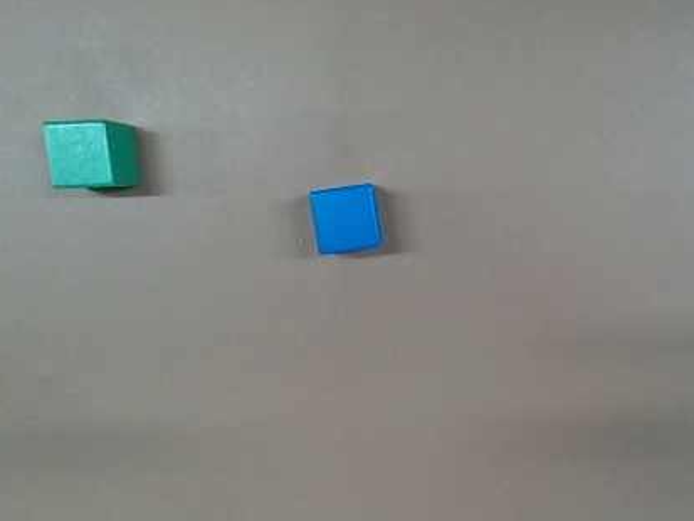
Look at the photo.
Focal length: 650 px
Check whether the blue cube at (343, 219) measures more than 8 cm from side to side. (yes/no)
no

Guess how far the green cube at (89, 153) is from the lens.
about 49.4 cm

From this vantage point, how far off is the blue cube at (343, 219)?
about 50.5 cm

